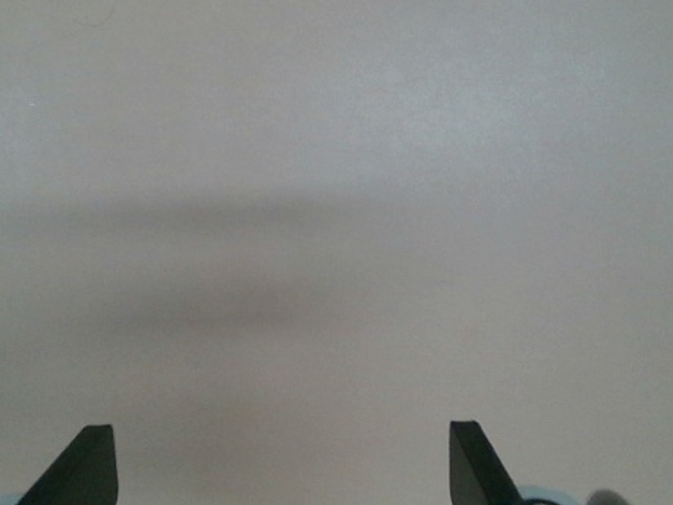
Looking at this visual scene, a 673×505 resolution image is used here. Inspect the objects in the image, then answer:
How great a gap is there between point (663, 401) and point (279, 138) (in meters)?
0.45

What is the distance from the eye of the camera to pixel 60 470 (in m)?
0.12

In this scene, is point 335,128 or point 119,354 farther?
point 119,354

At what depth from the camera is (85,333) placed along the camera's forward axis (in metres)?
0.57

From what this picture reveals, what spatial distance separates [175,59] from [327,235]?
218 millimetres

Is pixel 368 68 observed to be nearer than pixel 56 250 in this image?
Yes

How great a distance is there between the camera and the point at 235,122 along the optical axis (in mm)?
525

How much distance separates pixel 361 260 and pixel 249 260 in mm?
107

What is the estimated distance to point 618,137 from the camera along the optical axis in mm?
519

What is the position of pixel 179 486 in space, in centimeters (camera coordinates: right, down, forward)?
(-16.3, 24.3, 59.5)

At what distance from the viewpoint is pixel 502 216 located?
21.07 inches

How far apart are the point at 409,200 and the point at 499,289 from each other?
0.399ft

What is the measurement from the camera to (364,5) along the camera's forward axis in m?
0.50

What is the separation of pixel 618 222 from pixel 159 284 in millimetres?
442

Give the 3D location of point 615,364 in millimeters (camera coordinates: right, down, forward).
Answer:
(269, 108, 559)

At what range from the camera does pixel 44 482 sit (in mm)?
120

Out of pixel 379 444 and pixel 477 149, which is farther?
pixel 379 444

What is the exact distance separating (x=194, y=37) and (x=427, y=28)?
21.4cm

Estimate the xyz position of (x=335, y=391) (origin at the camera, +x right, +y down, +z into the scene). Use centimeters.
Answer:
(-0.2, 13.7, 57.1)

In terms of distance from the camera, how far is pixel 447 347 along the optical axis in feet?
1.84

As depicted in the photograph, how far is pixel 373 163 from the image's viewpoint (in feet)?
1.74
